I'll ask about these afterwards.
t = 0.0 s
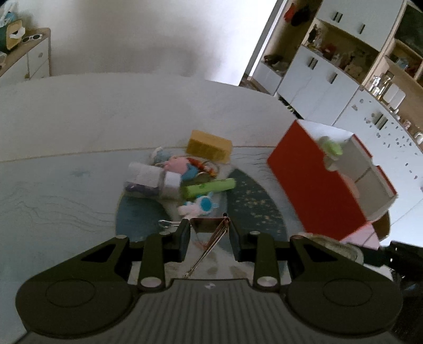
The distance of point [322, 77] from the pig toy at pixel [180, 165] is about two hundred forty-one centimetres.
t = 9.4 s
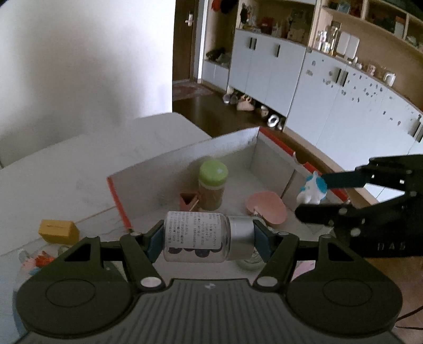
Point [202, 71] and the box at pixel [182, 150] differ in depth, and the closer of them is the box at pixel [182, 150].
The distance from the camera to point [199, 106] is two hundred forty-four centimetres.
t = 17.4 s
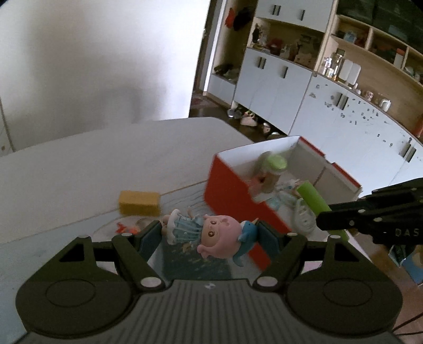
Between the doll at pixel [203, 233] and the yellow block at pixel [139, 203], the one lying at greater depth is the yellow block.
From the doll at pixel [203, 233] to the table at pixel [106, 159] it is forty centimetres.
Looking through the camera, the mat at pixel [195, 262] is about thirty centimetres away.
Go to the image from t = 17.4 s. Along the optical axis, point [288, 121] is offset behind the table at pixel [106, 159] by one hundred sixty-seven centimetres.
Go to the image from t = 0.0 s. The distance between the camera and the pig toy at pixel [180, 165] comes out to twenty-nine centimetres.
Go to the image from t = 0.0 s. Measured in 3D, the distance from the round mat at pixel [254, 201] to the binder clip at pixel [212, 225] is seventeen centimetres.
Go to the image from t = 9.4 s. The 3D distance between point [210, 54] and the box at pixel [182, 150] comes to two hundred ninety-nine centimetres.
